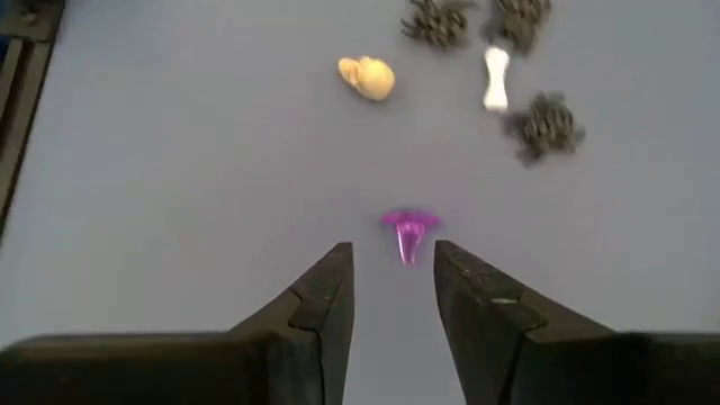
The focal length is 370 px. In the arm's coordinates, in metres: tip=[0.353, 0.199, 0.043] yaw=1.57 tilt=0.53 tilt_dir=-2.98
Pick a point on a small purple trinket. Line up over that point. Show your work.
Small purple trinket: at (411, 221)
Going straight down, the gripper lands at: (394, 262)
Offset right in the picture: about 0.007 m
Offset up in the picture: about 0.017 m
Picture right, in the arm's axes = (cos(yaw), sin(yaw)) = (cos(1.57), sin(1.57)) = (0.001, 1.000)
Picture up, in the arm's axes = (-sin(yaw), cos(yaw)) = (-1.000, 0.001)
Move = offset right * picture right + offset up * picture up = 0.007 * (0.001, 1.000) + 0.017 * (-1.000, 0.001) = (-0.017, 0.007) m
Target = tip + move = (0.353, 0.199) + (-0.017, 0.007) = (0.336, 0.206) m
Length of the move = sqrt((-0.017)^2 + 0.007^2) = 0.018 m
Already lined up (within 0.02 m)? 0.018 < 0.02, so yes
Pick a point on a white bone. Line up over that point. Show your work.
White bone: at (496, 55)
Going straight down, the gripper lands at: (394, 262)
Offset right in the picture: about 0.044 m
Offset up in the picture: about 0.086 m
Picture right, in the arm's axes = (cos(yaw), sin(yaw)) = (cos(1.57), sin(1.57)) = (0.001, 1.000)
Picture up, in the arm's axes = (-sin(yaw), cos(yaw)) = (-1.000, 0.001)
Move = offset right * picture right + offset up * picture up = 0.044 * (0.001, 1.000) + 0.086 * (-1.000, 0.001) = (-0.086, 0.044) m
Target = tip + move = (0.353, 0.199) + (-0.086, 0.044) = (0.267, 0.243) m
Length of the move = sqrt((-0.086)^2 + 0.044^2) = 0.097 m
Already lined up (within 0.02 m)? 0.097 >= 0.02, so no
